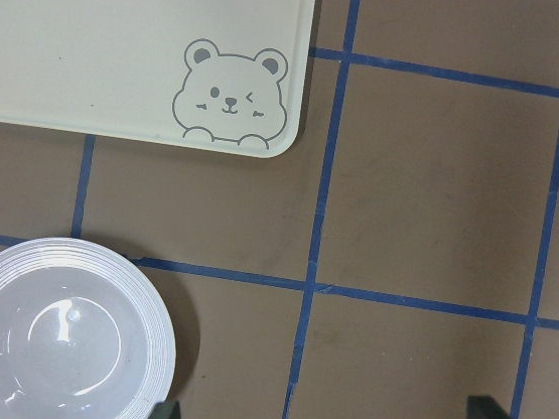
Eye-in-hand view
To line the gripper up with the white round plate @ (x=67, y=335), it needs to move 0.238 m left.
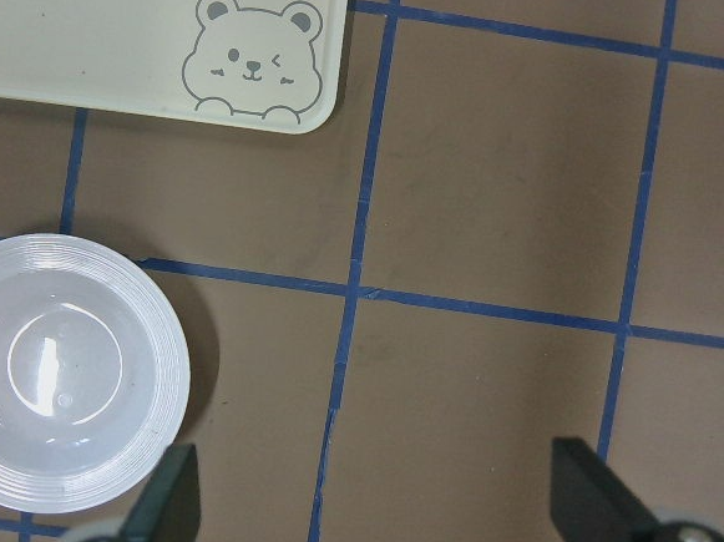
To line the gripper up with the white round plate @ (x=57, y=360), it needs to move 0.240 m left.
